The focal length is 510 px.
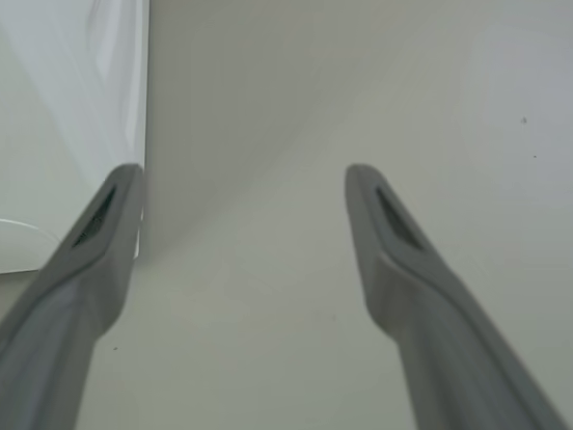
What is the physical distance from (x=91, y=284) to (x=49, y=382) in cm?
1.8

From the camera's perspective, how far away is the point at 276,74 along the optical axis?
65.0 centimetres

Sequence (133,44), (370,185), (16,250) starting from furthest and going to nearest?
(133,44), (16,250), (370,185)

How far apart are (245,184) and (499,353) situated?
0.50 meters

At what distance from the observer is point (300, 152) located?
58.8 cm

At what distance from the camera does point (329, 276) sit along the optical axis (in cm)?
51.5

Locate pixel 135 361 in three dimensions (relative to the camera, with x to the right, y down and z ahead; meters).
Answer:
(-0.139, 0.133, 0.472)

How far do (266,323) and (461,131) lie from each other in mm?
319

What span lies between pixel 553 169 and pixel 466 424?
1.909 feet

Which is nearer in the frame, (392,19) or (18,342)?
(18,342)

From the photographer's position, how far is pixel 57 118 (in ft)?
0.99

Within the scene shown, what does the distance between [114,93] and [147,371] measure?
0.837 feet

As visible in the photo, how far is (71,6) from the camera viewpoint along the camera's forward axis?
1.126 ft

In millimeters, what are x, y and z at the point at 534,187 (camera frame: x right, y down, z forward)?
(262, -31, 569)

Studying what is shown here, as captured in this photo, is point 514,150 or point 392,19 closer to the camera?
point 514,150

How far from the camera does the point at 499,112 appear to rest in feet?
2.04

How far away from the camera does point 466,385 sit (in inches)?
2.82

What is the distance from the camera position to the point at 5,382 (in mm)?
63

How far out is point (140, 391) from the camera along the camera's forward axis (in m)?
0.46

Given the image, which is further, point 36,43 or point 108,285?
point 36,43

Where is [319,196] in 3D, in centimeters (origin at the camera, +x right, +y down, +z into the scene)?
(3.4, -2.1, 56.0)

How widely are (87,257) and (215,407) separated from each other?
40.5cm

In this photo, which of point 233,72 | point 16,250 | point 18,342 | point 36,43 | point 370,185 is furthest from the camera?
point 233,72
